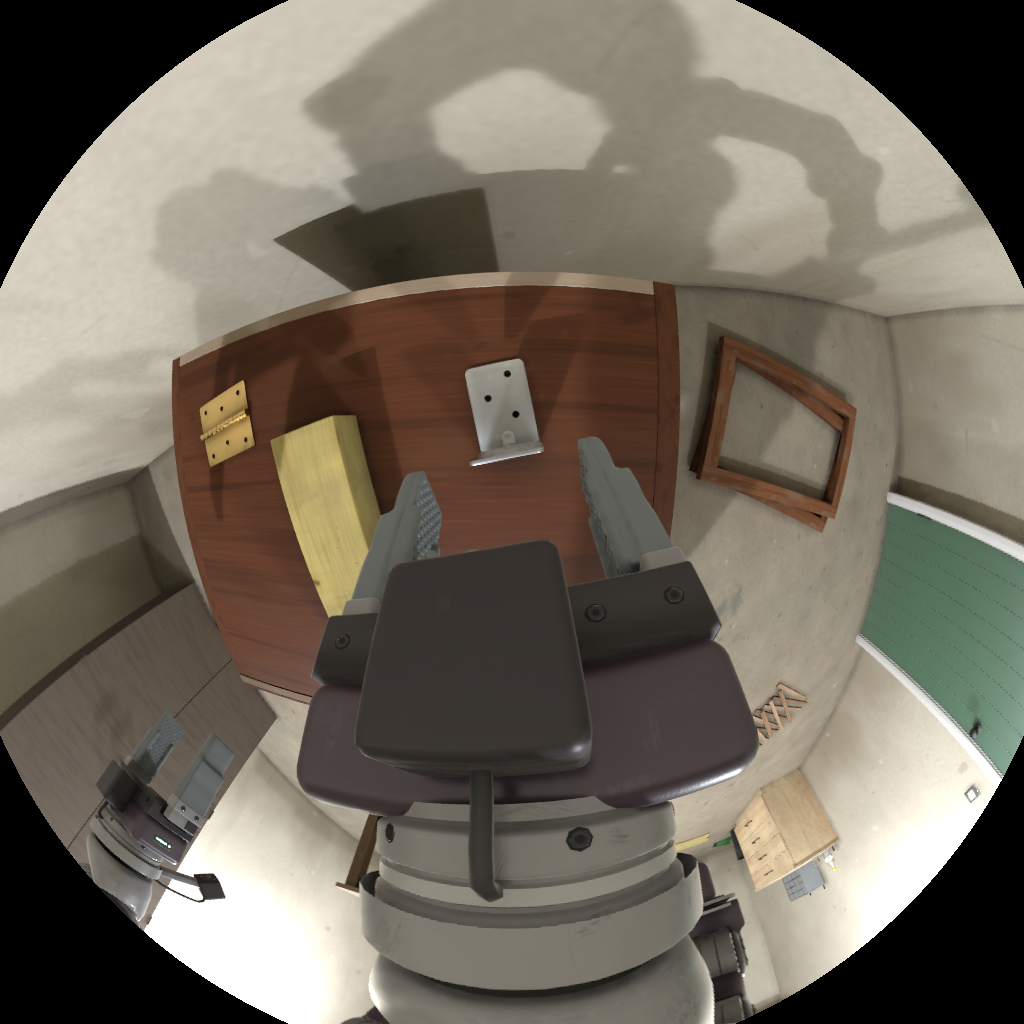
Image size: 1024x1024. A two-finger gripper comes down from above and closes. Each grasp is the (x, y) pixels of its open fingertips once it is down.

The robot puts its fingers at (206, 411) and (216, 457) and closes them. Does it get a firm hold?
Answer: Yes

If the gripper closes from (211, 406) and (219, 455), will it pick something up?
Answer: Yes

